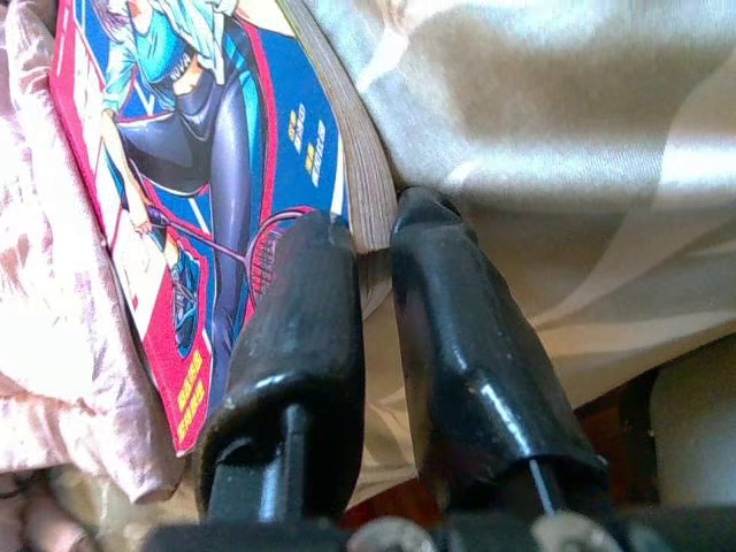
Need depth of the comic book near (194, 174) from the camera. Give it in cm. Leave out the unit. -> 14.3
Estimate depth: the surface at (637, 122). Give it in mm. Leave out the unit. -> 70
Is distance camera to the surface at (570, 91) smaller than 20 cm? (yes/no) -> Yes
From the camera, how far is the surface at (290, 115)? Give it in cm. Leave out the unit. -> 10.7
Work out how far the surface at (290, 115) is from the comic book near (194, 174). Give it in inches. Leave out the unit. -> 2.0
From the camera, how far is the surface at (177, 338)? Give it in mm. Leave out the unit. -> 183
